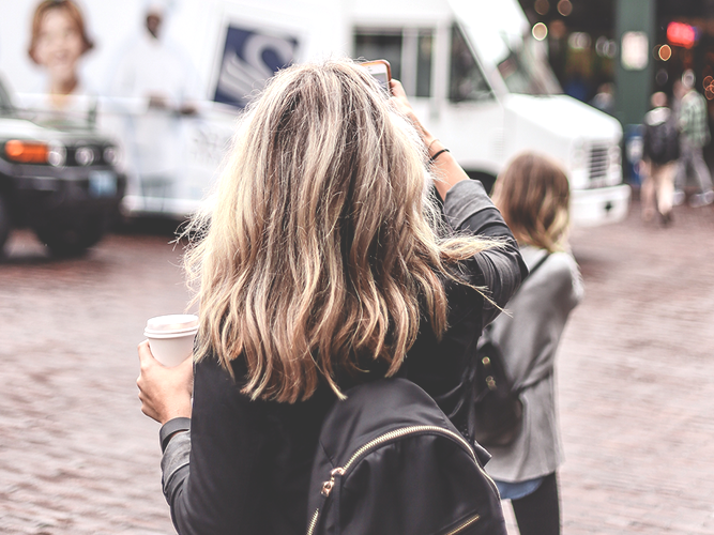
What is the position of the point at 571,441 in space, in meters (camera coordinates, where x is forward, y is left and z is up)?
(4.86, -1.14, -0.93)

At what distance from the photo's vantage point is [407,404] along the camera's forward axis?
1334mm

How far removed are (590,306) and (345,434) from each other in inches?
291

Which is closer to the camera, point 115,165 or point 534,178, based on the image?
point 534,178

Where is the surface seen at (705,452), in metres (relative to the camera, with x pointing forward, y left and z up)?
(4.76, -1.83, -0.97)

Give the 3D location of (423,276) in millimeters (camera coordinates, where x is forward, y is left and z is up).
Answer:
(1474, -108, -15)

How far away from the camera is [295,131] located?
1.41m

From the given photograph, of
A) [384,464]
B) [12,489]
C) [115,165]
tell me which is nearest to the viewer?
[384,464]

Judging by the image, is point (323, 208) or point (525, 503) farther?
point (525, 503)

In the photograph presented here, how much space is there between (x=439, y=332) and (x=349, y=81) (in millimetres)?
426

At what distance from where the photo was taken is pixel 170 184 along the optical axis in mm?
11064

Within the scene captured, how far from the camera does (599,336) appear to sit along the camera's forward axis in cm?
724

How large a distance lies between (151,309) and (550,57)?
63.5 feet

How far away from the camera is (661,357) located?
6.65 metres

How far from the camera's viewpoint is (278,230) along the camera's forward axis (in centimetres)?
140

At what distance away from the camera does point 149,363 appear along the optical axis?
5.34 feet

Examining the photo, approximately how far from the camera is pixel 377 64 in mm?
1789

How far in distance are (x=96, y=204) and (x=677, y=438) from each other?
6484 millimetres

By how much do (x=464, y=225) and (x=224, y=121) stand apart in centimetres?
940

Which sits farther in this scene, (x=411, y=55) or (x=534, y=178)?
(x=411, y=55)

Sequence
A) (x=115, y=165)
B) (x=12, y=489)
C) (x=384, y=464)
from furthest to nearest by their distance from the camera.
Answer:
(x=115, y=165) → (x=12, y=489) → (x=384, y=464)

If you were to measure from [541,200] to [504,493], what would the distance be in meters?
0.99

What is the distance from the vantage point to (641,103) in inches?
703
